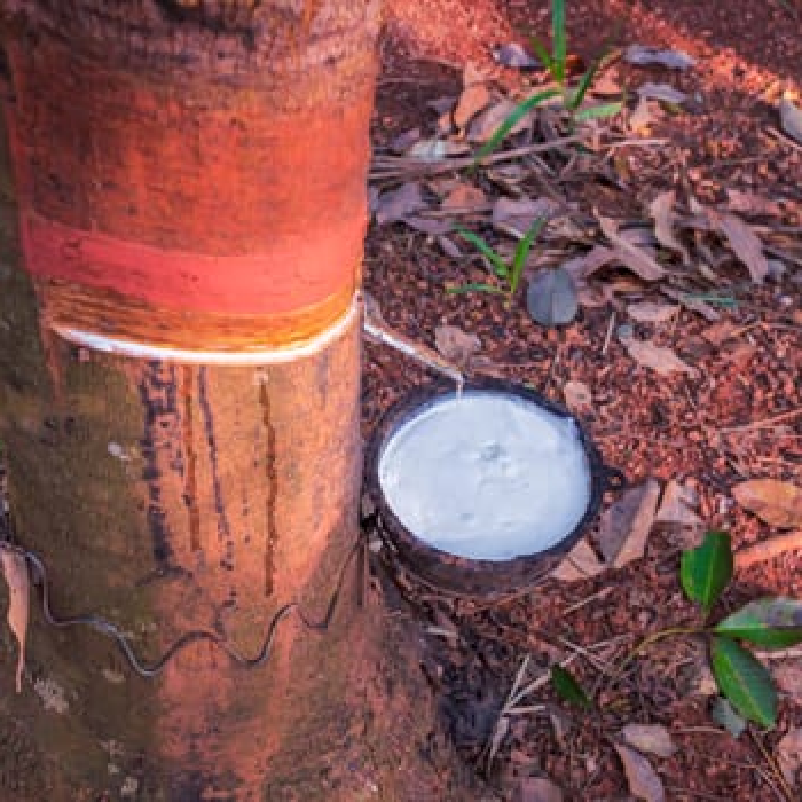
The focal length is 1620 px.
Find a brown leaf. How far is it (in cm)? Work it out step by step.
Pixel: (17, 596)
Opposite edges: (8, 544), (19, 693)
Apparent span = √((19 - 8)² + (693 - 544)²) = 149 px
Actual span ≈ 6.8 cm
Depth = focal length · actual span / apparent span = 1620 · 6.8 / 149 = 73.9 cm
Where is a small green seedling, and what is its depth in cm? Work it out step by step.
Pixel: (500, 264)
Opposite edges: (450, 292), (544, 223)
Apparent span = √((544 - 450)² + (292 - 223)²) = 117 px
Actual span ≈ 8.3 cm
Depth = focal length · actual span / apparent span = 1620 · 8.3 / 117 = 114.9 cm
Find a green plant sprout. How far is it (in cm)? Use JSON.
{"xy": [727, 633], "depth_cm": 98.2}
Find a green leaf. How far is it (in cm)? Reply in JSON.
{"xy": [771, 622], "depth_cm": 98.3}
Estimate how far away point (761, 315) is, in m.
1.184
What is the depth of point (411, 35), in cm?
144.0
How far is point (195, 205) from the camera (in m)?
0.633
